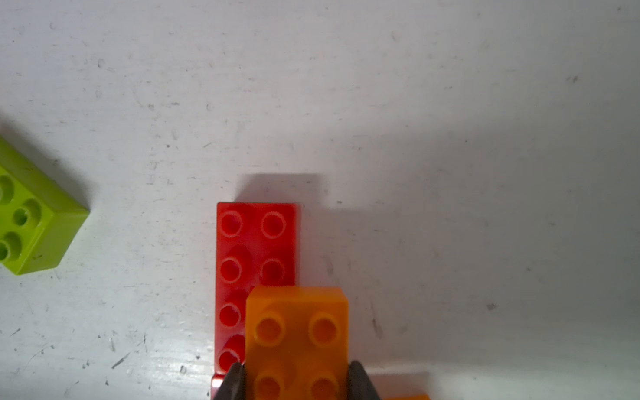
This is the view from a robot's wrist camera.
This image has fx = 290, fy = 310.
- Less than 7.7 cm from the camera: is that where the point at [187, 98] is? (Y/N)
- N
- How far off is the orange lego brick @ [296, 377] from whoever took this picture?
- Approximately 8.5 cm
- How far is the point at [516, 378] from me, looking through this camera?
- Approximately 12.5 cm
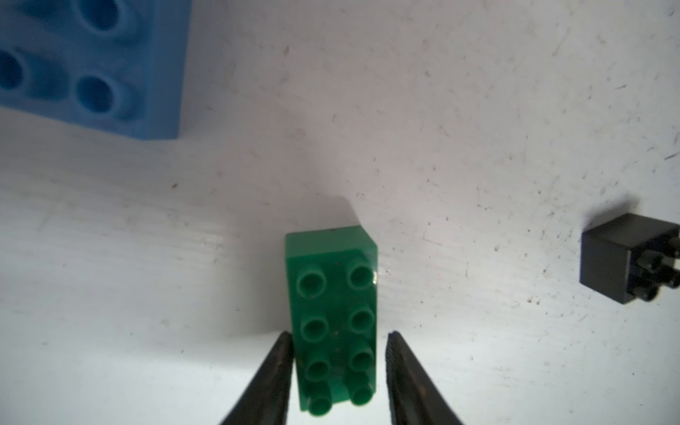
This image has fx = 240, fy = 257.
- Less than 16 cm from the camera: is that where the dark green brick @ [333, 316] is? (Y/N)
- Y
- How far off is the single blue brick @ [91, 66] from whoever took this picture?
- Approximately 5.4 cm
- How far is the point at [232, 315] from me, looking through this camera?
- Approximately 9.9 cm
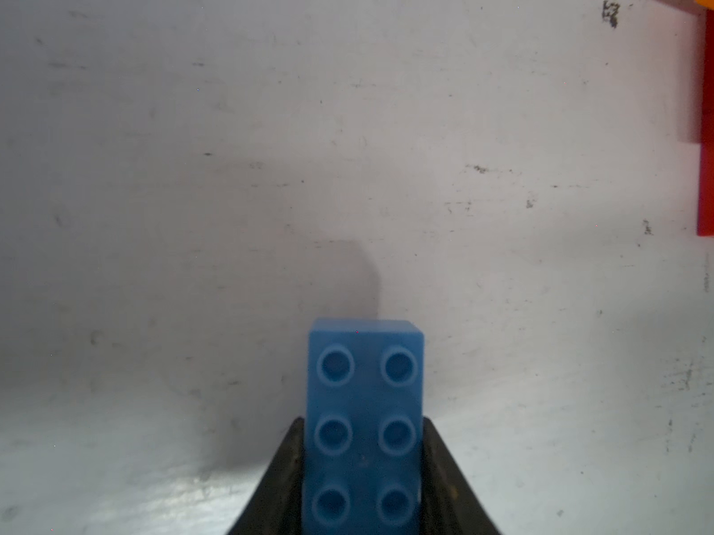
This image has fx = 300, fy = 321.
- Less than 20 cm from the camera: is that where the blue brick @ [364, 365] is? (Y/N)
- Y
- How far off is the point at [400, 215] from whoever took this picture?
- Approximately 11.6 cm
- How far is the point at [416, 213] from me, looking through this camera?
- Approximately 11.8 cm
